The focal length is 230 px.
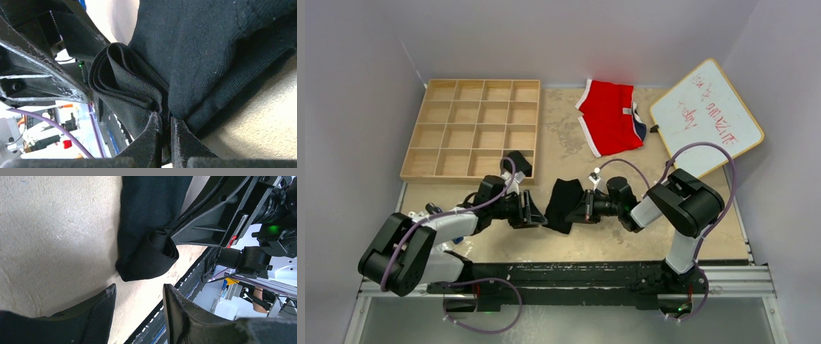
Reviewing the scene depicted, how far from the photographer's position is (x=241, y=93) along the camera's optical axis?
95 mm

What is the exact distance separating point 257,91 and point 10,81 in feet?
0.65

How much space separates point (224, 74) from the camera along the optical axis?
90 millimetres

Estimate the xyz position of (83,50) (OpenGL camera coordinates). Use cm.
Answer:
(-6.3, 3.3, -23.4)

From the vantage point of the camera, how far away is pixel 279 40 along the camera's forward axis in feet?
0.23

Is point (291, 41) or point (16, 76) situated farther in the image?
point (16, 76)

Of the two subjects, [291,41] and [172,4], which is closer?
[291,41]

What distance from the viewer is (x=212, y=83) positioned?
0.314 ft

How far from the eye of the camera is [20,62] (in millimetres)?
192

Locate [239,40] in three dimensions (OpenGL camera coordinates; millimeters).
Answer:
(31, 15, -76)

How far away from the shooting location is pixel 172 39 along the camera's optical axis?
0.14m

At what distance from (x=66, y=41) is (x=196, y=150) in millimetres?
198

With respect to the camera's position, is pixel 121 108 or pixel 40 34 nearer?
pixel 121 108

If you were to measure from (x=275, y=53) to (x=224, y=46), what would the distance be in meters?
0.02

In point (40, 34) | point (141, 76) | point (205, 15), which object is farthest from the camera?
point (40, 34)

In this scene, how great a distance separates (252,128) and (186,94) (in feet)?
0.11

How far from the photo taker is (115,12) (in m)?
0.25

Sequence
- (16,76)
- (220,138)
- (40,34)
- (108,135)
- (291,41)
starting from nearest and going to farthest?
(291,41), (220,138), (16,76), (40,34), (108,135)

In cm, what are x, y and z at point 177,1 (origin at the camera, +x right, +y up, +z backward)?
(1.6, 4.3, -12.2)

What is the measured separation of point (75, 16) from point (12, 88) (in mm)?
83

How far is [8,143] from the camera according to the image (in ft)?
4.06

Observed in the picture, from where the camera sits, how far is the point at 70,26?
224 mm

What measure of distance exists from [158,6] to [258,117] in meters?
0.09
